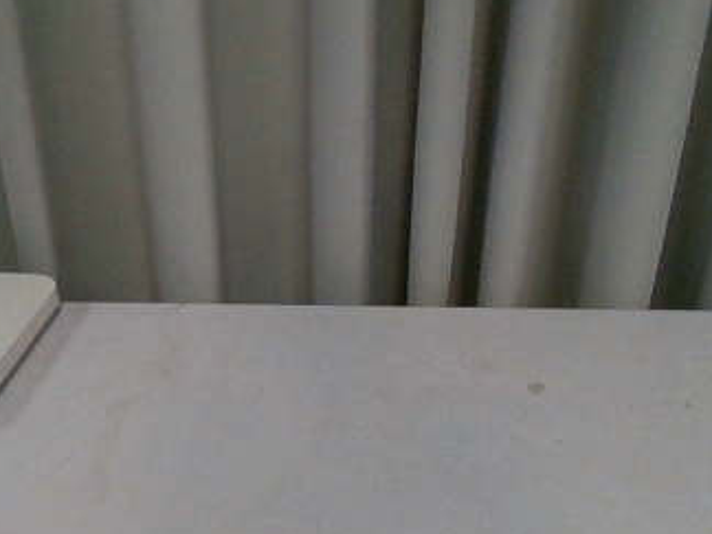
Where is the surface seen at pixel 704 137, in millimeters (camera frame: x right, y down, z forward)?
(204, -74, 546)

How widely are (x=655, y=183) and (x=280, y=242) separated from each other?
0.780 ft

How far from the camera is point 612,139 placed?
0.533m

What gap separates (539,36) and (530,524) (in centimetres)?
26.8

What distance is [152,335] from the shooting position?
0.532 meters

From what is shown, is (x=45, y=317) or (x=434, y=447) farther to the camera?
(x=45, y=317)

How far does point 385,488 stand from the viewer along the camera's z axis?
0.392m

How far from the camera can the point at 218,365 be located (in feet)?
1.629

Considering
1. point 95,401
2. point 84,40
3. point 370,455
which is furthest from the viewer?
point 84,40

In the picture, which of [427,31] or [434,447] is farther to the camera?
[427,31]

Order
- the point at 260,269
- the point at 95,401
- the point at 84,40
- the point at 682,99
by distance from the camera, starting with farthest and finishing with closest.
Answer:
the point at 260,269, the point at 84,40, the point at 682,99, the point at 95,401

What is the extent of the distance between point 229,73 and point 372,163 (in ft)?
0.341

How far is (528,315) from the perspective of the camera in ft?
1.876

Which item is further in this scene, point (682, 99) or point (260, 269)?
point (260, 269)

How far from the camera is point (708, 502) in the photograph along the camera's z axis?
391 millimetres

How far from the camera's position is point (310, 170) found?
0.573 meters

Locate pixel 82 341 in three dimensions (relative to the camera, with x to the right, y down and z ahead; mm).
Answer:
(-167, 45, 523)

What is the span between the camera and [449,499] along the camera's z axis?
385 millimetres

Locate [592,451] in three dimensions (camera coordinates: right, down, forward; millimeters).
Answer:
(114, 89, 425)

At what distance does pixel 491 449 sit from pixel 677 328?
19.7cm

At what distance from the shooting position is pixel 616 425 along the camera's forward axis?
44.9 centimetres

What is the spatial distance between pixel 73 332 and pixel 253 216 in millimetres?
144
